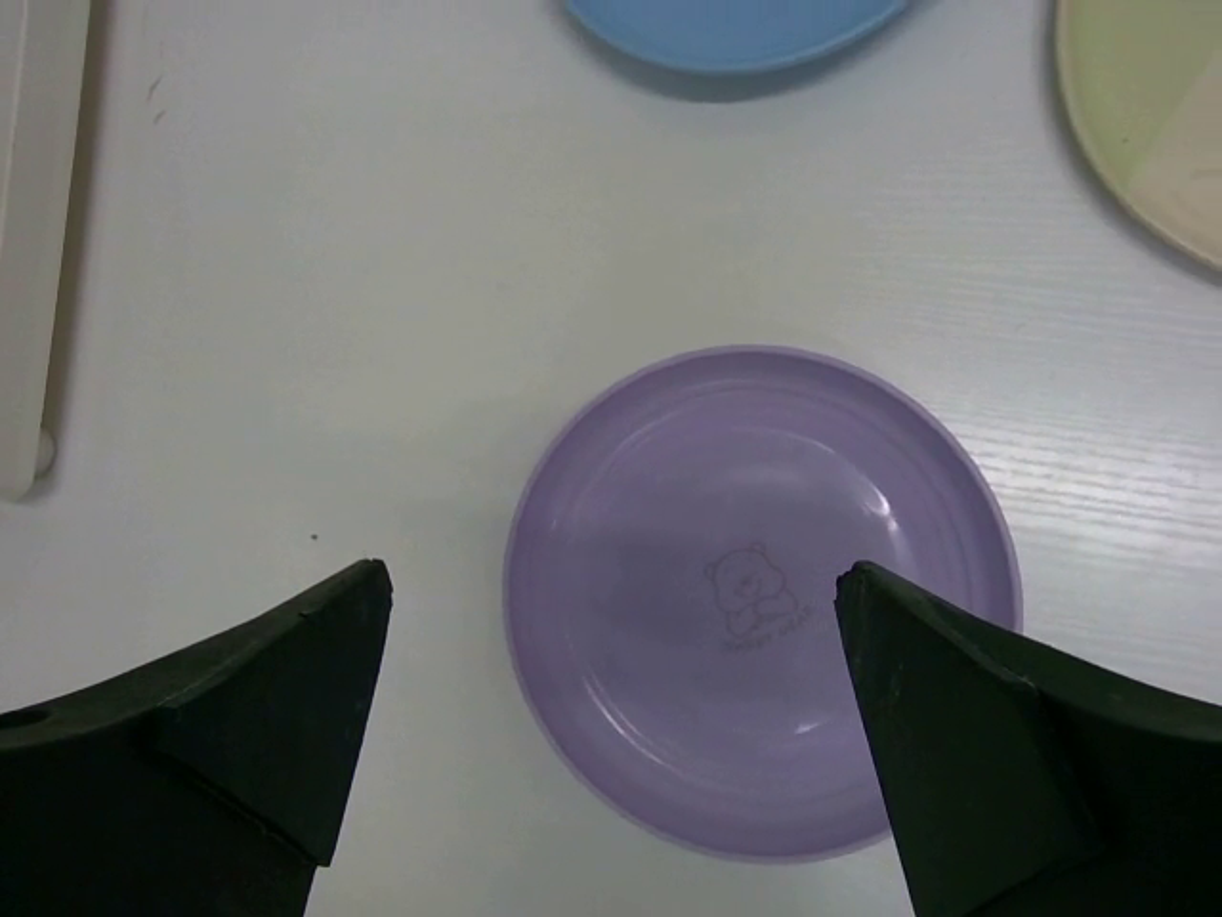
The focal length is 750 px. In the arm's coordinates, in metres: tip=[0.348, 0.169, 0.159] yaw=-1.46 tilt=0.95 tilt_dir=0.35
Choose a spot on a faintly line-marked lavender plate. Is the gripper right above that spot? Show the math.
Faintly line-marked lavender plate: pixel (694, 516)
Where the gripper would land: (741, 540)
Gap right in the picture ≈ -0.019 m
Gap up in the picture ≈ 0.009 m
Picture right, in the arm's axes = (cos(yaw), sin(yaw)) = (cos(-1.46), sin(-1.46)) = (0.111, -0.994)
Picture up, in the arm's axes = (-sin(yaw), cos(yaw)) = (0.994, 0.111)
Move = gap right × picture right + gap up × picture up = -0.019 × (0.111, -0.994) + 0.009 × (0.994, 0.111) = (0.007, 0.020) m
Target = tip + move = (0.348, 0.169) + (0.007, 0.020) = (0.355, 0.189) m
Length of the move = √(0.007² + 0.020²) = 0.021 m
Lined up (within 0.02 m)? 0.021 ≥ 0.02, so no
